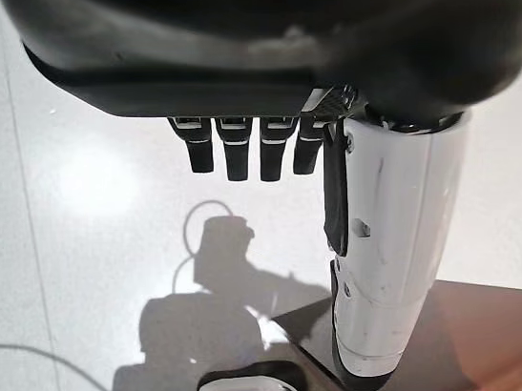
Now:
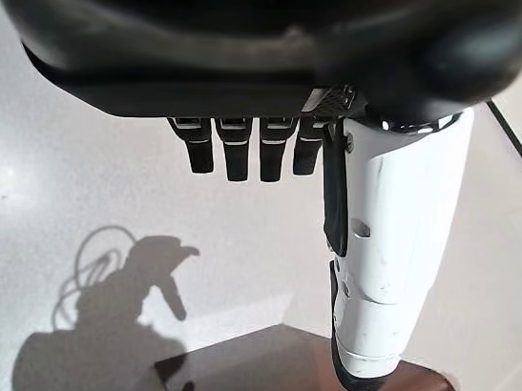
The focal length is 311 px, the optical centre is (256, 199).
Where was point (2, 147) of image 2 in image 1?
[102, 139]
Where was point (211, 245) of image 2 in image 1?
[305, 200]
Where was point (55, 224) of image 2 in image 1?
[160, 200]
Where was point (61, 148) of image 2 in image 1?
[149, 130]
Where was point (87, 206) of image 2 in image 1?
[183, 180]
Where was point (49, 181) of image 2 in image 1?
[146, 163]
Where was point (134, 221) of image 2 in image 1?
[227, 188]
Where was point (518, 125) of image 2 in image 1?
out of view
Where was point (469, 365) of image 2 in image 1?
out of view
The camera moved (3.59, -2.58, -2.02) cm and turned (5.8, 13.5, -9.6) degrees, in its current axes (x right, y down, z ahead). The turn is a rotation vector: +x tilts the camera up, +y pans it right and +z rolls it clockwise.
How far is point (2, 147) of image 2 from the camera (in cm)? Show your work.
Same point in image 1: (102, 139)
Lens distortion: small
With the camera's turn undone = (102, 139) rotated by (-5.8, -13.5, 9.6) degrees = (14, 129)
Parallax in y = 129 - 147 = -18 px
Pixels from centre = 129 - 199 = -70 px
Depth = (focal length * move down - pixels from centre * move ahead) / parallax = (311 * (-2.58) - (-70) * (-2.02)) / (-18) = (-802.38 - 141.4) / (-18) = -943.78 / (-18) = 52.4 cm
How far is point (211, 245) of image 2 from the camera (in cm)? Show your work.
Same point in image 1: (305, 200)
Lens distortion: small
With the camera's turn undone = (305, 200) rotated by (-5.8, -13.5, 9.6) degrees = (228, 233)
Parallax in x = 228 - 211 = 17 px
Pixels from centre = 228 - 256 = -28 px
Depth = (focal length * move right - pixels from centre * move ahead) / parallax = (311 * 3.59 - (-28) * (-2.02)) / 17 = (1116.49 - 56.56) / 17 = 1059.93 / 17 = 62.3 cm
